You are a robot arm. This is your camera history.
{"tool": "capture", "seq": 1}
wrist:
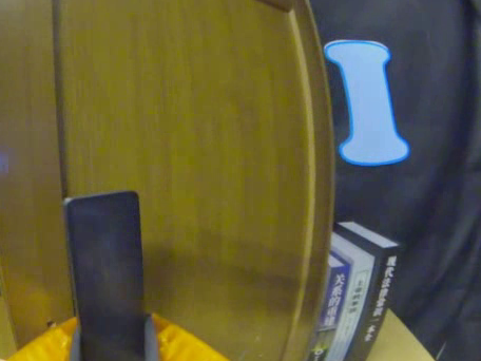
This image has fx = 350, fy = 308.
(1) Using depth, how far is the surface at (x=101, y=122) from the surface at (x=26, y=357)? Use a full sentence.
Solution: The surface at (x=26, y=357) lies at a distance from the surface at (x=101, y=122) of about 9.9 centimeters.
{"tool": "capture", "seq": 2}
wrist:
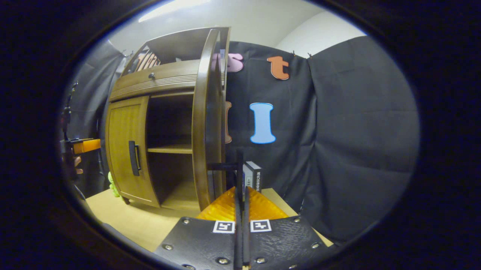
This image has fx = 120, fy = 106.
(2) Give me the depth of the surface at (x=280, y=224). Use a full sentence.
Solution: The range from the camera to the surface at (x=280, y=224) is 5.4 centimeters.
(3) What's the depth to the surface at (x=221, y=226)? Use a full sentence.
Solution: From where the picture was taken, the surface at (x=221, y=226) is about 5.6 centimeters away.
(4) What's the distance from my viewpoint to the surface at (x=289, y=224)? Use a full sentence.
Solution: The surface at (x=289, y=224) lies at roughly 5.3 centimeters from the camera.
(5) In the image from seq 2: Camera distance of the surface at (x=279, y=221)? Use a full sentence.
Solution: The z-distance from the camera to the surface at (x=279, y=221) is 5.7 centimeters.
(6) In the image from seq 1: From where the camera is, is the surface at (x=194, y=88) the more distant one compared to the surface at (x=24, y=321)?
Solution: yes
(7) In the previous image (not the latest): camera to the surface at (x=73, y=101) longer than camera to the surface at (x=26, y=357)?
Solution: yes
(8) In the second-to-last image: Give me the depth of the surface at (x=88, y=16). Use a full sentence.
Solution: The surface at (x=88, y=16) is at a depth of 11.2 centimeters.
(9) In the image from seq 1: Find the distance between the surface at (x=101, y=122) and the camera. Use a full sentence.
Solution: The surface at (x=101, y=122) is at a depth of 11.7 centimeters.
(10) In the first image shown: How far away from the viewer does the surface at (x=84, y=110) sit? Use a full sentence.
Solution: The surface at (x=84, y=110) has a depth from the camera of 11.3 centimeters.
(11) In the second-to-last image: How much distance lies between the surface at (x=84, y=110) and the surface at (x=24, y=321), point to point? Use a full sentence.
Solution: The segment joining the surface at (x=84, y=110) and the surface at (x=24, y=321) has a length of 9.6 centimeters.
